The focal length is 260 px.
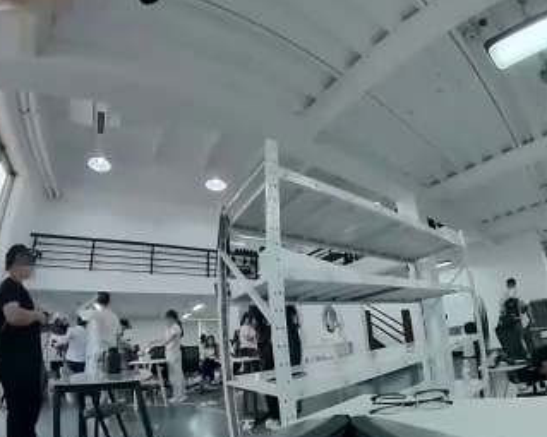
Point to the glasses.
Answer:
(410, 400)

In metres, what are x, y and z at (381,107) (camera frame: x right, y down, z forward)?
(0.828, -0.966, 2.041)

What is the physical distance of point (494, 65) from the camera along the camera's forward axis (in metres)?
1.445

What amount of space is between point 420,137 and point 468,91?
655mm

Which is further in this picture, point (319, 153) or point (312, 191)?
point (319, 153)

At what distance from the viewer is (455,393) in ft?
4.071

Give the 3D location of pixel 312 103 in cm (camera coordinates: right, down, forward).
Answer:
(27.4, -92.5, 209.3)

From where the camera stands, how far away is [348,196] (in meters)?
1.291

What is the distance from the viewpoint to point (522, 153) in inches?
81.34

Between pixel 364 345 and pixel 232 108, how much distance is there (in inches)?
155.83

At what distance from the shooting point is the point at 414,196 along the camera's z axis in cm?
275.7

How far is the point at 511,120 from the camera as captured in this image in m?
1.831

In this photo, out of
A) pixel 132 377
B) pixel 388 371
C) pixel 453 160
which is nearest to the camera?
pixel 388 371

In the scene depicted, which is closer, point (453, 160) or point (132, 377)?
point (132, 377)

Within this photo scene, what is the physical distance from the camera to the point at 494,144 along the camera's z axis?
85.39 inches

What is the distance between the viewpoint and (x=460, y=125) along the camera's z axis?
6.750ft

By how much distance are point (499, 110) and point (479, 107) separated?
0.222 meters

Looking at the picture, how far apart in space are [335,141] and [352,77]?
0.696 meters
